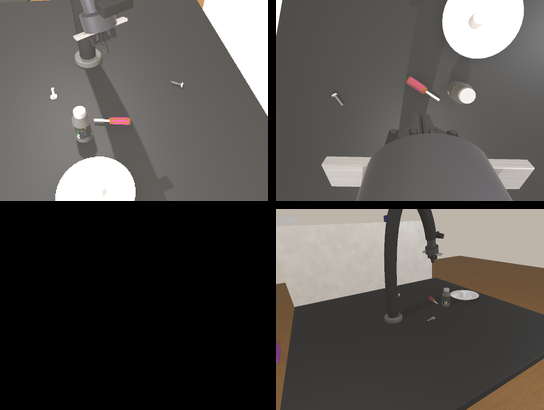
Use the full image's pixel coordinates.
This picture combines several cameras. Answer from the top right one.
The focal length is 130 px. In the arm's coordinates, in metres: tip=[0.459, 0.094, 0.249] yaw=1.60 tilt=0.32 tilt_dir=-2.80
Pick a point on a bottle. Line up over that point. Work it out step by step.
Bottle: at (461, 92)
Where the gripper would land: (422, 90)
Offset right in the picture ≈ 0.075 m
Offset up in the picture ≈ 0.008 m
Picture right, in the arm's axes = (cos(yaw), sin(yaw)) = (cos(1.60), sin(1.60)) = (-0.029, 1.000)
Picture up, in the arm's axes = (-sin(yaw), cos(yaw)) = (-1.000, -0.029)
Move = offset right * picture right + offset up * picture up = 0.075 * (-0.029, 1.000) + 0.008 * (-1.000, -0.029) = (-0.010, 0.075) m
New position = tip + move = (0.459, 0.094) + (-0.010, 0.075) = (0.449, 0.169) m
Length of the move = sqrt((-0.010)^2 + 0.075^2) = 0.076 m
Already lined up (within 0.02 m)? 0.076 >= 0.02, so no
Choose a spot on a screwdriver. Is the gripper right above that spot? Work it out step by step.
Screwdriver: at (419, 87)
Where the gripper would land: (422, 90)
Offset right in the picture ≈ -0.006 m
Offset up in the picture ≈ 0.008 m
Picture right, in the arm's axes = (cos(yaw), sin(yaw)) = (cos(1.60), sin(1.60)) = (-0.029, 1.000)
Picture up, in the arm's axes = (-sin(yaw), cos(yaw)) = (-1.000, -0.029)
Move = offset right * picture right + offset up * picture up = -0.006 * (-0.029, 1.000) + 0.008 * (-1.000, -0.029) = (-0.008, -0.006) m
New position = tip + move = (0.459, 0.094) + (-0.008, -0.006) = (0.451, 0.088) m
Length of the move = sqrt((-0.008)^2 + (-0.006)^2) = 0.010 m
Lined up (within 0.02 m)? 0.010 < 0.02, so yes
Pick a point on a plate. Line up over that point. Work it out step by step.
Plate: at (486, 34)
Where the gripper would land: (422, 90)
Offset right in the picture ≈ 0.148 m
Offset up in the picture ≈ 0.137 m
Picture right, in the arm's axes = (cos(yaw), sin(yaw)) = (cos(1.60), sin(1.60)) = (-0.029, 1.000)
Picture up, in the arm's axes = (-sin(yaw), cos(yaw)) = (-1.000, -0.029)
Move = offset right * picture right + offset up * picture up = 0.148 * (-0.029, 1.000) + 0.137 * (-1.000, -0.029) = (-0.141, 0.144) m
New position = tip + move = (0.459, 0.094) + (-0.141, 0.144) = (0.318, 0.238) m
Length of the move = sqrt((-0.141)^2 + 0.144^2) = 0.202 m
Already lined up (within 0.02 m)? 0.202 >= 0.02, so no
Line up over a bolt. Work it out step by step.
Bolt: at (337, 98)
Where the gripper would land: (422, 90)
Offset right in the picture ≈ -0.242 m
Offset up in the picture ≈ -0.031 m
Picture right, in the arm's axes = (cos(yaw), sin(yaw)) = (cos(1.60), sin(1.60)) = (-0.029, 1.000)
Picture up, in the arm's axes = (-sin(yaw), cos(yaw)) = (-1.000, -0.029)
Move = offset right * picture right + offset up * picture up = -0.242 * (-0.029, 1.000) + (-0.031) * (-1.000, -0.029) = (0.038, -0.241) m
New position = tip + move = (0.459, 0.094) + (0.038, -0.241) = (0.497, -0.147) m
Length of the move = sqrt(0.038^2 + (-0.241)^2) = 0.244 m
Already lined up (within 0.02 m)? 0.244 >= 0.02, so no
